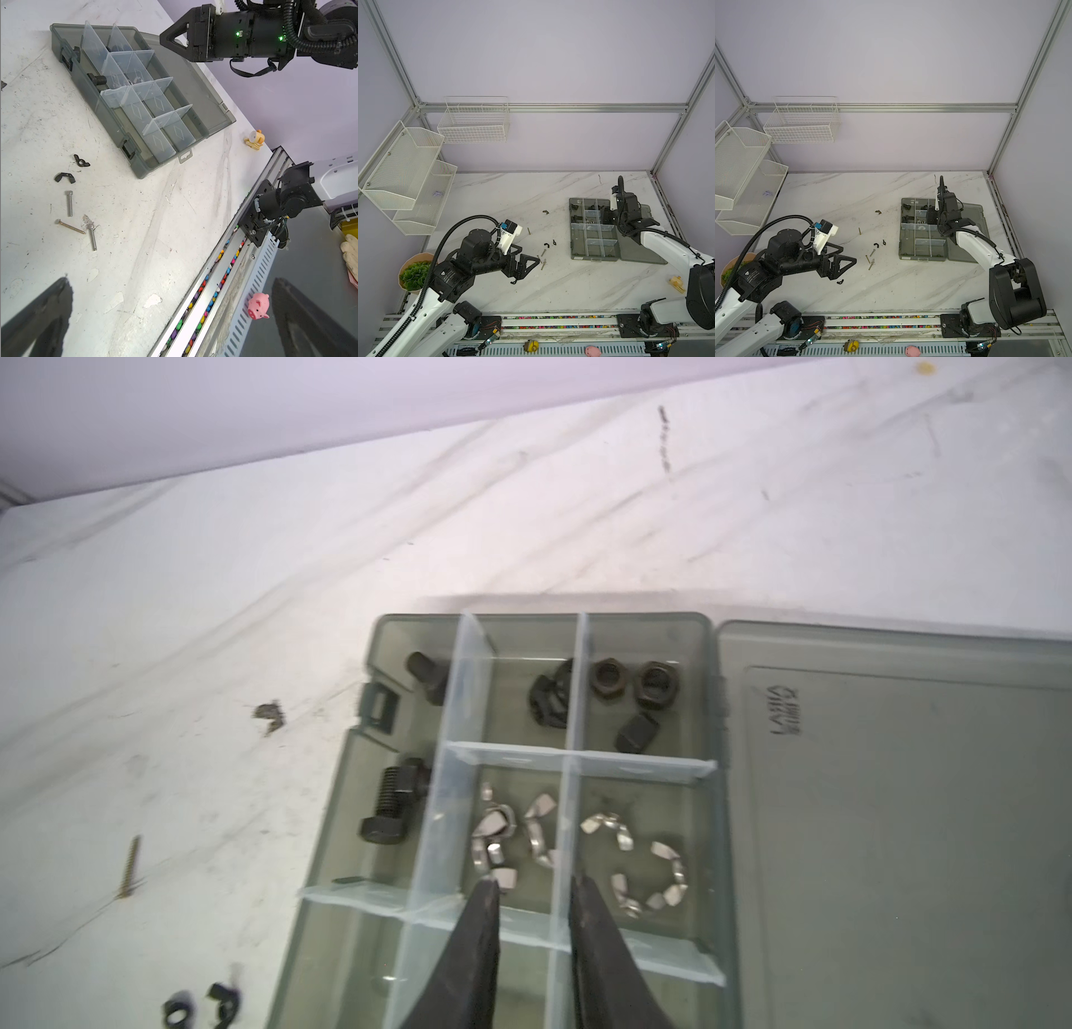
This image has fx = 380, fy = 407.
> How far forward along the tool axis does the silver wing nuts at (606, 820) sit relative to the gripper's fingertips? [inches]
About 3.7 inches.
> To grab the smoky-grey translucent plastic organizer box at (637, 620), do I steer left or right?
Right.
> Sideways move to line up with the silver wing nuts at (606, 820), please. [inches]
Right by 1.8 inches.
